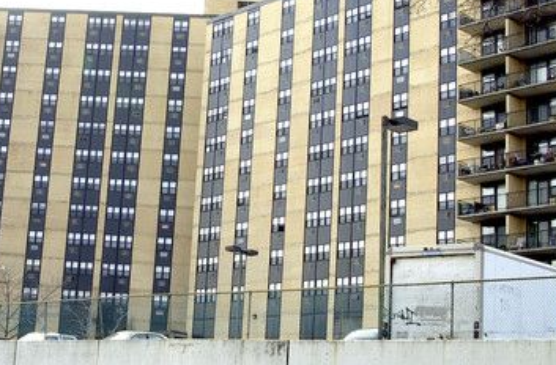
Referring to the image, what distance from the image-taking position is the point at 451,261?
22188mm

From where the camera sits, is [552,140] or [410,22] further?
[410,22]

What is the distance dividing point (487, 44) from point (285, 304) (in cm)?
4984

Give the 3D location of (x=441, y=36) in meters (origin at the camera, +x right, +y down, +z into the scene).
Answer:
(12.69, -11.31, 76.27)

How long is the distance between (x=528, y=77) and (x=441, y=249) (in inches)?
1849

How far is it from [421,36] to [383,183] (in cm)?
5617

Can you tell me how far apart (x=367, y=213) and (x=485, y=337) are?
57897 mm

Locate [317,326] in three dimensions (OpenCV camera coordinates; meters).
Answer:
(0.90, 3.32, 22.54)

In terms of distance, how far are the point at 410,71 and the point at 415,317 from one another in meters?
58.3

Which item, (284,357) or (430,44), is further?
(430,44)

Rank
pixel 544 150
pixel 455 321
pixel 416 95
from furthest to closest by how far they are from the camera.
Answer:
pixel 416 95
pixel 544 150
pixel 455 321

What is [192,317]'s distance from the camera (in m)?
25.1

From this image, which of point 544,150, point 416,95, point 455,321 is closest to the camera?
point 455,321

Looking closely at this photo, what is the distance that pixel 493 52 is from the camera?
67.7 metres

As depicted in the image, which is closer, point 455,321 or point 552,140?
point 455,321

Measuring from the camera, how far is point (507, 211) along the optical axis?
64.5 meters

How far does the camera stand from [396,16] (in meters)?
79.9

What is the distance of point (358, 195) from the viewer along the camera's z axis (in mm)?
79178

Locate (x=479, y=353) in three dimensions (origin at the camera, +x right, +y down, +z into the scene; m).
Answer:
(3.89, 3.30, 19.09)

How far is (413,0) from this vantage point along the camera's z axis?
1303cm

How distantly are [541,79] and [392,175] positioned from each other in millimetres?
15460

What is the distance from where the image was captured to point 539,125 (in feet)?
212

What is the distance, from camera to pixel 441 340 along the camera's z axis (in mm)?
19758
